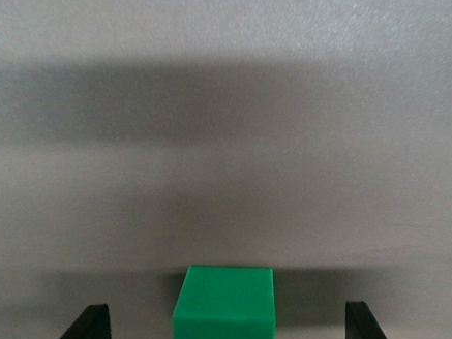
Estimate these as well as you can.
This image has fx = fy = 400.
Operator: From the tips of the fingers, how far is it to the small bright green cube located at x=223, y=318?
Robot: 3.2 cm
